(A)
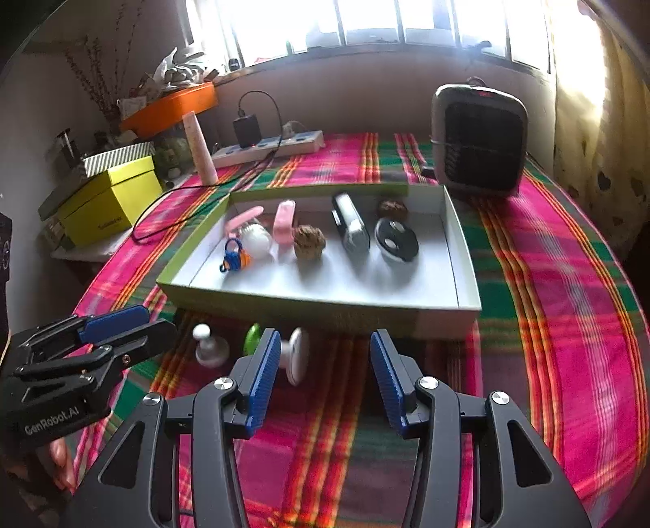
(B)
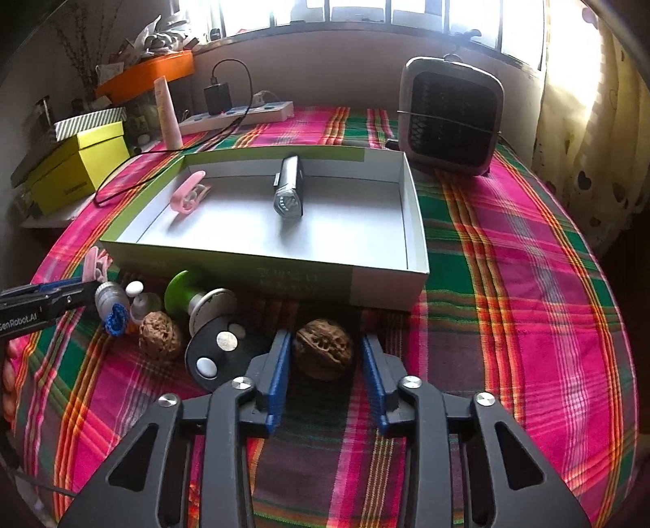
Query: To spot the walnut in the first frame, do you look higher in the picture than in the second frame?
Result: yes
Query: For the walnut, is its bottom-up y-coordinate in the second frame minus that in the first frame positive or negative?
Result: negative
